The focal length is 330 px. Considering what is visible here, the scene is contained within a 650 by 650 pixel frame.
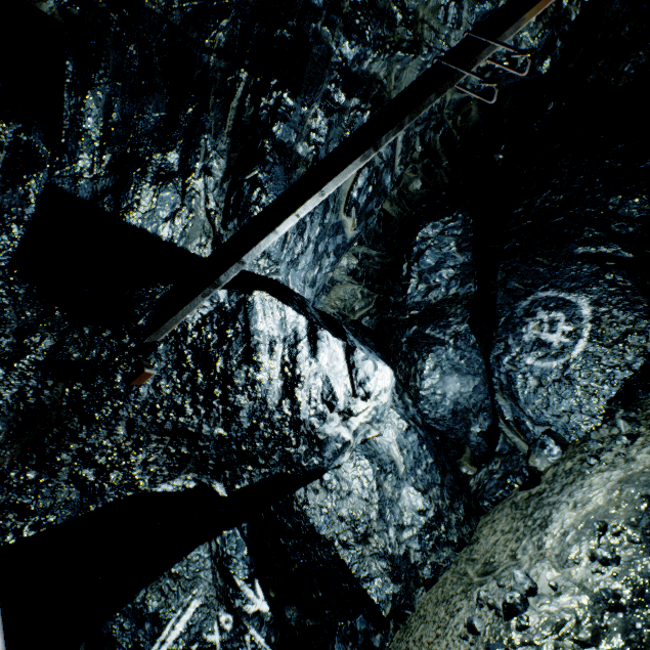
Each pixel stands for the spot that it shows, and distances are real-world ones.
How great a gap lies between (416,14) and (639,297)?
21.0 ft

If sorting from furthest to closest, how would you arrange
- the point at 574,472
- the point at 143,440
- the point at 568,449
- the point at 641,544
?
1. the point at 568,449
2. the point at 574,472
3. the point at 641,544
4. the point at 143,440

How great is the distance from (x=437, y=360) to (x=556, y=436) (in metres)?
2.86

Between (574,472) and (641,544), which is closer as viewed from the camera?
(641,544)

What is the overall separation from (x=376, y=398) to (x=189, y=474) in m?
3.14

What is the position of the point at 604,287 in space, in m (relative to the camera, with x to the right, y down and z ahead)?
(5.84, -0.79, 6.83)

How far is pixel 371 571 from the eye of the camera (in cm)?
575

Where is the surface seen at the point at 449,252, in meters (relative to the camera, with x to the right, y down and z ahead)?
(3.29, -1.91, 8.62)

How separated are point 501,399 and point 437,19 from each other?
304 inches

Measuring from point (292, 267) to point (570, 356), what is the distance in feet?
20.9

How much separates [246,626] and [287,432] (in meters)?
3.84

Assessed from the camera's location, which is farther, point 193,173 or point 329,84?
point 329,84

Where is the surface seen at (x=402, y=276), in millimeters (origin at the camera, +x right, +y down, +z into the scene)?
(2209, -1361, 9283)

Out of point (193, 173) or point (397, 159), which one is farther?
point (397, 159)

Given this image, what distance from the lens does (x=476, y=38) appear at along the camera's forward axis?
2550mm

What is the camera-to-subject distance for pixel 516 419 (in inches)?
310

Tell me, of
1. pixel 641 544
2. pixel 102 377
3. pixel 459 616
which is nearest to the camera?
pixel 102 377

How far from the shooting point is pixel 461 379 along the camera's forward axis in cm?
823

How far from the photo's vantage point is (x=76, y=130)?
2.43 metres

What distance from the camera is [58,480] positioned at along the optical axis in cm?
192

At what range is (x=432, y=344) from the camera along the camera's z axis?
834 cm

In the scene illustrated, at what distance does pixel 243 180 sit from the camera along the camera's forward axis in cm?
361

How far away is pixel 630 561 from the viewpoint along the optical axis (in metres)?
3.61
